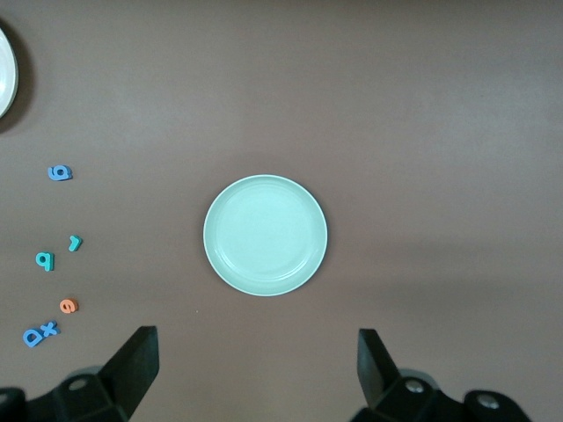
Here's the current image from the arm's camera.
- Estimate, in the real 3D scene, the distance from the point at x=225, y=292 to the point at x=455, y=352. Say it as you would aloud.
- sixteen inches
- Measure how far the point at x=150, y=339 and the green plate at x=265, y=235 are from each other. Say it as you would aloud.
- seventeen inches
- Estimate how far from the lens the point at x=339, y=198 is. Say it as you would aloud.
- twenty-two inches
